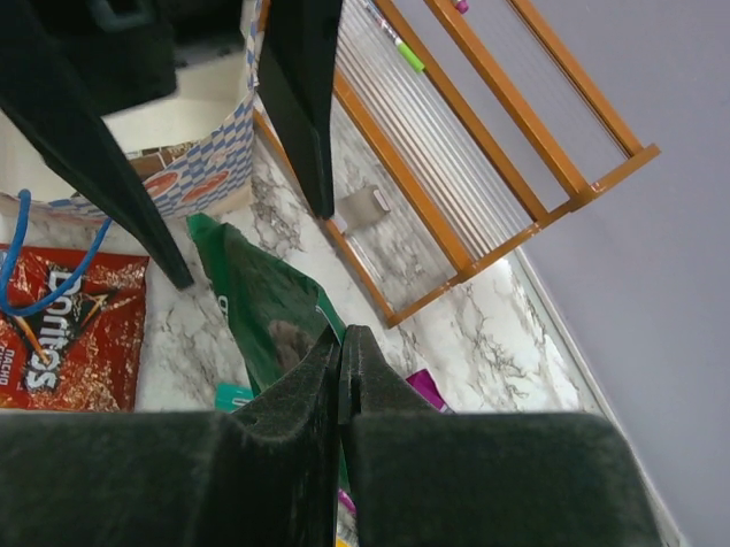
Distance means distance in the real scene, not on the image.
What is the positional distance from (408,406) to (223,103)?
25.11 inches

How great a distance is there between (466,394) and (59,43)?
563mm

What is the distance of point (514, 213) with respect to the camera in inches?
20.38

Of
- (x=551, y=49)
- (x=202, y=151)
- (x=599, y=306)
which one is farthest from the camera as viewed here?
(x=599, y=306)

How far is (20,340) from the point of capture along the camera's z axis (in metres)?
0.45

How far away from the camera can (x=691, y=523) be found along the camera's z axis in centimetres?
60.9

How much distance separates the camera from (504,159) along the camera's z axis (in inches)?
20.57

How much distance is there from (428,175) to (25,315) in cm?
44.1

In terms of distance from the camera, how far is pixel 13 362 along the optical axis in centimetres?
44.0

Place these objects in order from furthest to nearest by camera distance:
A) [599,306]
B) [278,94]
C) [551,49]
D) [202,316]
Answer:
[599,306], [202,316], [551,49], [278,94]

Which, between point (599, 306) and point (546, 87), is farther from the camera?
point (599, 306)

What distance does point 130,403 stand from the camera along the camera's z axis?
47.3cm

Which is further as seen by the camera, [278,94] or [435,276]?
[435,276]

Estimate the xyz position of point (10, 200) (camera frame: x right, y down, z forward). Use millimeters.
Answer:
(-372, -77, 472)

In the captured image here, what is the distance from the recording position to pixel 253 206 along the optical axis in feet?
1.94

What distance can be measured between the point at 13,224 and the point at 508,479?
0.62 meters

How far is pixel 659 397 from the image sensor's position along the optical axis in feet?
1.91

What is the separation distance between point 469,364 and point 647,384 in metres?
0.24

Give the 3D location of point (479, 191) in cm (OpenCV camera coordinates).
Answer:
(13.2, -9.4, 51.7)

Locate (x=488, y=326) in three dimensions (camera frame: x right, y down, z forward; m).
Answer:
(0.173, 0.075, 0.634)

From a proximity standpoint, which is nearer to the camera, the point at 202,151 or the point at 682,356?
the point at 202,151

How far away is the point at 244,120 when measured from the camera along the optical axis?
365 mm

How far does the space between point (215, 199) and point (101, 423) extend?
47.5 centimetres
